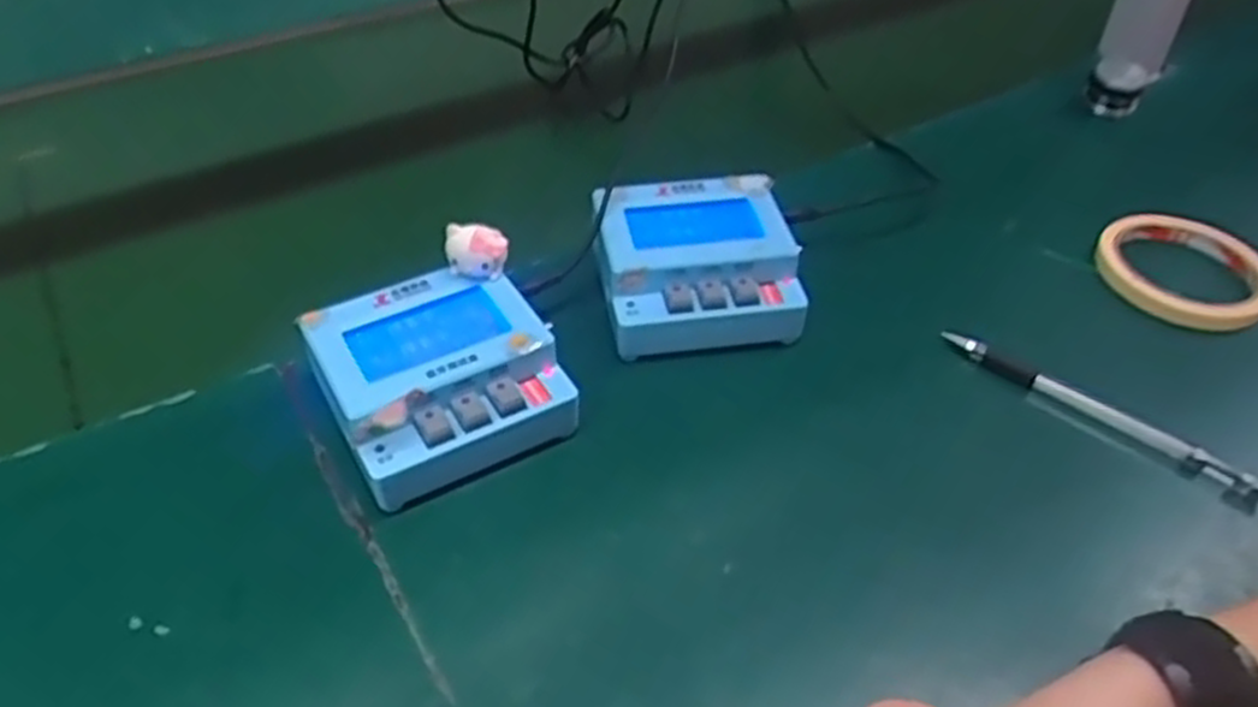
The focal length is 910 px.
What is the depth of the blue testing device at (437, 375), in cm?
43.6
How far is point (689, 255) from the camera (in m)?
0.473
